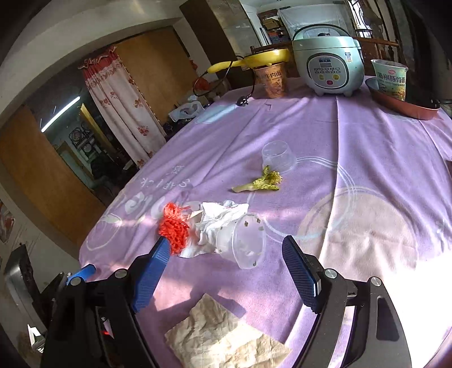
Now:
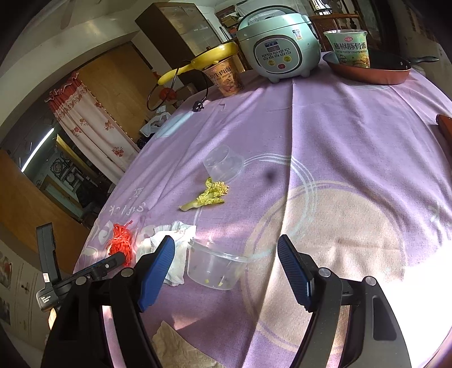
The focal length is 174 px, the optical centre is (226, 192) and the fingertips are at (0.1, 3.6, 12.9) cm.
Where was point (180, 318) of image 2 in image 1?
[228, 289]
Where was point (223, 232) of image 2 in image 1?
[278, 214]
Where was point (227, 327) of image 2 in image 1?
[278, 298]
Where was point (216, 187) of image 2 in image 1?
[274, 175]
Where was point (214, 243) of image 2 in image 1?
[269, 223]
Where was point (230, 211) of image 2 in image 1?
[284, 198]
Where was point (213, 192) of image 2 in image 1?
[270, 179]
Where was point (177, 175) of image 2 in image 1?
[227, 159]
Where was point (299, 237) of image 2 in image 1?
[343, 226]
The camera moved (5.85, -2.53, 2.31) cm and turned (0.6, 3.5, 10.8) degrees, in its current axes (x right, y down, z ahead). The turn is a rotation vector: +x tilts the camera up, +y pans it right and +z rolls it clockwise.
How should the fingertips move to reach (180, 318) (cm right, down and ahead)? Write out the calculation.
Same point in image 1: (228, 289)
Lens distortion: too large to triangulate
Depth by eye: about 14.3 cm
Right of the camera: about -4.8 cm
Down from the camera: about 13.1 cm
Offset = (right, down, depth) - fingertips = (-4.8, 13.1, 14.3) - (0.1, 3.6, 12.9) = (-4.9, 9.5, 1.4) cm
Would the fingertips close on that exact spot? no
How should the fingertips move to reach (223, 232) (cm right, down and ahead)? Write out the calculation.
Same point in image 1: (278, 214)
Lens distortion: small
With the camera's turn undone = (278, 214) rotated by (-0.6, -3.5, -10.8) degrees = (270, 206)
Parallax in x = 270 - 223 = 47 px
Pixels from centre = 270 - 226 = 44 px
Depth = (focal length * move right - pixels from centre * move ahead) / parallax = (174 * 5.85 - 44 * 2.31) / 47 = (1017.9 - 101.64) / 47 = 916.26 / 47 = 19.5 cm
Right of the camera = (x - centre x) * depth / focal length = (223 - 226) * 19.5 / 174 = -0.3 cm
Down from the camera = (y - centre y) * depth / focal length = (232 - 192) * 19.5 / 174 = 4.5 cm
Offset = (right, down, depth) - fingertips = (-0.3, 4.5, 19.5) - (0.1, 3.6, 12.9) = (-0.4, 0.9, 6.6) cm
Would the fingertips close on that exact spot? no
